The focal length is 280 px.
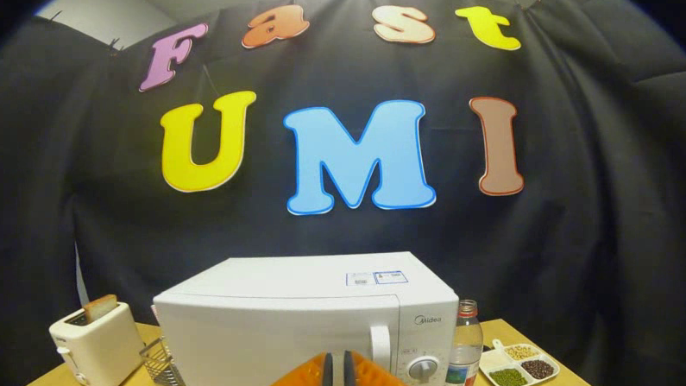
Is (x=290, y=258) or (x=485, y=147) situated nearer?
(x=290, y=258)

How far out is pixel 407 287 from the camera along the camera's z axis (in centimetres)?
32.4

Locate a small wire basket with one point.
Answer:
[163,365]

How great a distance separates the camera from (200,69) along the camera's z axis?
76.2cm

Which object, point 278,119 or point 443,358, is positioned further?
point 278,119

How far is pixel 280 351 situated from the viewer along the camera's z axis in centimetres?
27.7

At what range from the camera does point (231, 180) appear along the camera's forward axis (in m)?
0.695

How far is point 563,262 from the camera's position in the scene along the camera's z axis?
56.1cm

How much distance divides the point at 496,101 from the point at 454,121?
154mm

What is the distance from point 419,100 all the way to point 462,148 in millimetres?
171

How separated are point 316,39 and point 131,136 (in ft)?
2.202

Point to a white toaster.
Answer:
(97, 344)

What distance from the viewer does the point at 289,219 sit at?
67.3cm

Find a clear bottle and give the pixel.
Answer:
[462, 356]

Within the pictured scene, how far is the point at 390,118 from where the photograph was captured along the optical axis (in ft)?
2.174

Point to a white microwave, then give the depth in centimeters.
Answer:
(301, 327), 27.7 centimeters

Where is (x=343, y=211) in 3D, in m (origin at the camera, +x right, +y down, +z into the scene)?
(0.000, 0.050, 0.658)

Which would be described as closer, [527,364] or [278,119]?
[527,364]

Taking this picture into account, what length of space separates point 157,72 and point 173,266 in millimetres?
791

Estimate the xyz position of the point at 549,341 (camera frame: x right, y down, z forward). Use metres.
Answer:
(0.613, 0.454, 0.545)

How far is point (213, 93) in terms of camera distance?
29.14 inches
